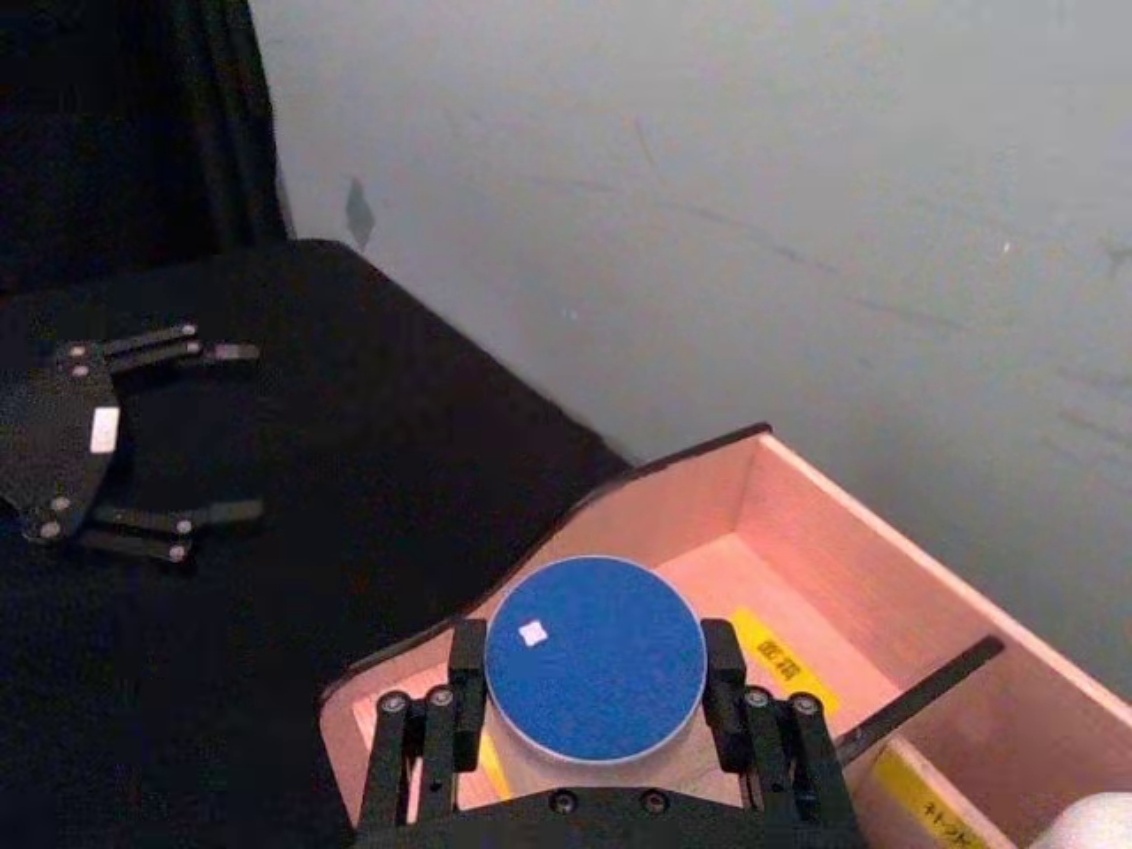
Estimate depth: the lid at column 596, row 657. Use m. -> About 0.145 m from the camera.
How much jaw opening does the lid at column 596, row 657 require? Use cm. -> Maybe 4.6 cm.
